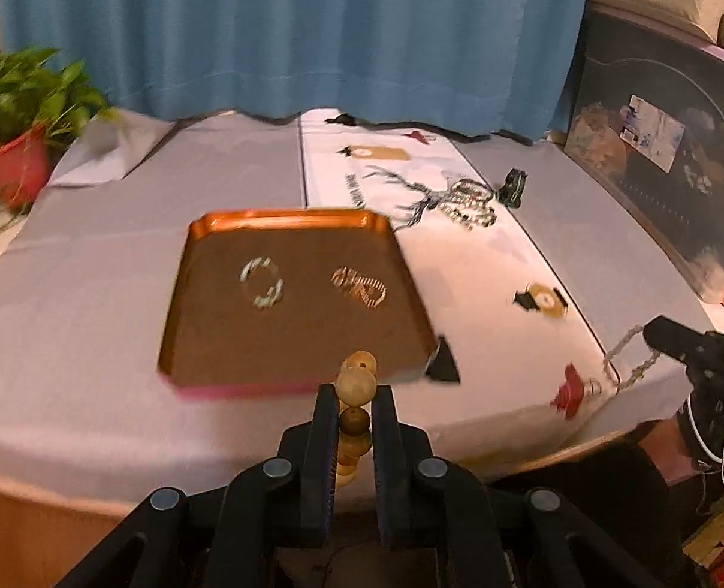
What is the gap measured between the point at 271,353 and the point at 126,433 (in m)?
0.15

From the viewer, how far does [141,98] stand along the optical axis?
0.58m

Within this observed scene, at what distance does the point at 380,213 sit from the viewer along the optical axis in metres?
0.47

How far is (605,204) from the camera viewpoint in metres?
0.66

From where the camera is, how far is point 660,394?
398 millimetres

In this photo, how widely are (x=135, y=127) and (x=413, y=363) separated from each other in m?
0.62

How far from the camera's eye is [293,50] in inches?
23.55

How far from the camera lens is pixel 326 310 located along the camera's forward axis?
1.216 feet

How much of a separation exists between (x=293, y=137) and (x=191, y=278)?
0.41m

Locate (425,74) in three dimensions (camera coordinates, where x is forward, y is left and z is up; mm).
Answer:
(653, -132, 449)

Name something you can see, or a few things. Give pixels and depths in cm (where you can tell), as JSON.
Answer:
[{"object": "wooden bead bracelet", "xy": [356, 385]}, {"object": "copper tray", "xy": [298, 220], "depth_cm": 46.6}, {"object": "green bead bracelet", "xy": [262, 284]}, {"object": "potted plant", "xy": [11, 157]}, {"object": "dark bead bracelet", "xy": [358, 287]}, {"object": "dark watch", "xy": [513, 188], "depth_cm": 53.9}]

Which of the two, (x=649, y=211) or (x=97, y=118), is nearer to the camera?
(x=97, y=118)

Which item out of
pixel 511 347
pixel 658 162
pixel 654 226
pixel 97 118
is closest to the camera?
pixel 511 347

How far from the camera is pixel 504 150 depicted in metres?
0.76

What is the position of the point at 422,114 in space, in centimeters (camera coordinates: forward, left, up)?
(71.7, -13.0, 38.5)

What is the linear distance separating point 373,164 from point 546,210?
0.32 m

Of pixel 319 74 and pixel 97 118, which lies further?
pixel 319 74

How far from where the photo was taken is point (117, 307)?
1.113 feet
